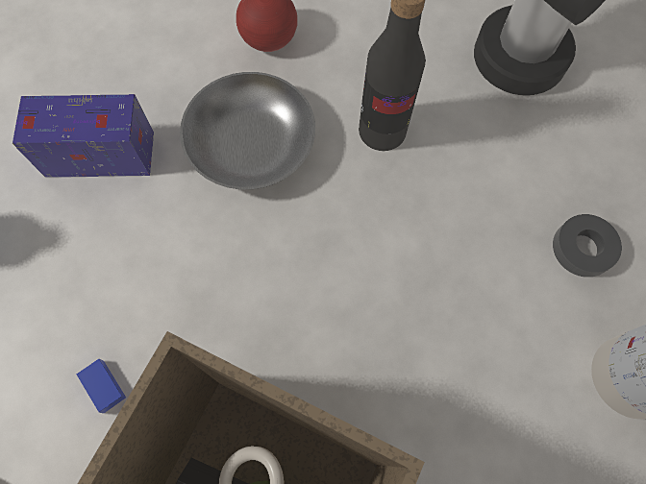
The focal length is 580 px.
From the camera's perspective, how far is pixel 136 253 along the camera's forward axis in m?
0.671

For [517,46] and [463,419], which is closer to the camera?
[463,419]

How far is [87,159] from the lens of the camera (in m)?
0.664

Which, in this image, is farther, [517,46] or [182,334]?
[517,46]

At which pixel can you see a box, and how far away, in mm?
(85, 135), 630 mm

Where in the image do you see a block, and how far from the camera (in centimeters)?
(101, 386), 60.2 centimeters

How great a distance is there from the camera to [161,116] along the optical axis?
73.4cm

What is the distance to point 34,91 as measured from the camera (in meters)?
0.746

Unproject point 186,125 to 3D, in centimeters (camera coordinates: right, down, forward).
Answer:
(-16.4, -13.9, 69.4)

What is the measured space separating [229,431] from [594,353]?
0.400 metres

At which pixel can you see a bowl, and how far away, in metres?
(247, 131), 0.724 metres

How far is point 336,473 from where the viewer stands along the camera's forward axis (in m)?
0.587

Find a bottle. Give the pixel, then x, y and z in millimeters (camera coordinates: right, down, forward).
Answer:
(392, 78), at (70, -165, 586)

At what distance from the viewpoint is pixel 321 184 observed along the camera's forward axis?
70.3 centimetres

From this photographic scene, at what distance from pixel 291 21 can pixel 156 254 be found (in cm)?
33.2

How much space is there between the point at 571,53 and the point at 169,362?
0.614 meters

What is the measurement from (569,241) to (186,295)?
437 mm

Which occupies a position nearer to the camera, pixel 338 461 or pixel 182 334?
pixel 338 461

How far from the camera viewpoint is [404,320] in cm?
64.6

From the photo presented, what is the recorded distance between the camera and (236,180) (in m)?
0.691

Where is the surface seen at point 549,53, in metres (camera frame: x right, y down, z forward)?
(0.276, -0.230, 0.713)
